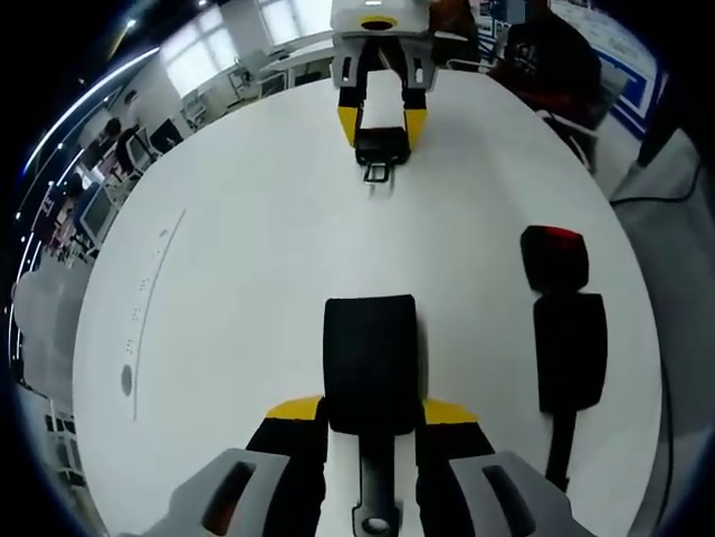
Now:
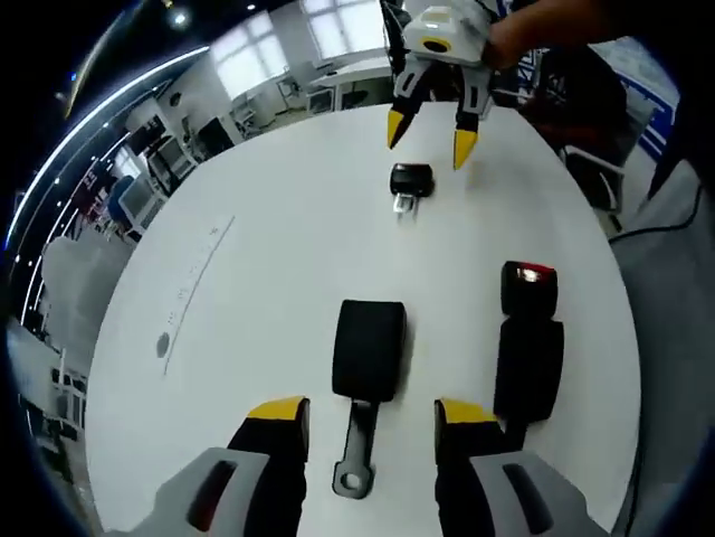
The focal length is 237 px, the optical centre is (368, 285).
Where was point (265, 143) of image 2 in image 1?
[213, 133]
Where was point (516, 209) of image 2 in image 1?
[512, 175]
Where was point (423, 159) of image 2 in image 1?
[392, 122]
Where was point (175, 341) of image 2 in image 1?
[138, 375]
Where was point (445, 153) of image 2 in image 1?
hidden
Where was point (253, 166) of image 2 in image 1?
[200, 157]
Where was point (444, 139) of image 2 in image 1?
hidden
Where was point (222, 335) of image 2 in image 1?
[186, 366]
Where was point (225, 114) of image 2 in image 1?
[176, 114]
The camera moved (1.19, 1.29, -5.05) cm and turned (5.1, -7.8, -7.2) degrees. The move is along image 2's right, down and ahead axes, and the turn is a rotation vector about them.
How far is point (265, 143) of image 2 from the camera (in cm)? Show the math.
Same point in image 1: (213, 133)
Lens distortion: too large to triangulate
Depth ≈ 48.3 cm
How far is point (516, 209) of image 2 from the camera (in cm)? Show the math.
Same point in image 1: (512, 175)
Lens distortion: too large to triangulate
Depth ≈ 22.8 cm
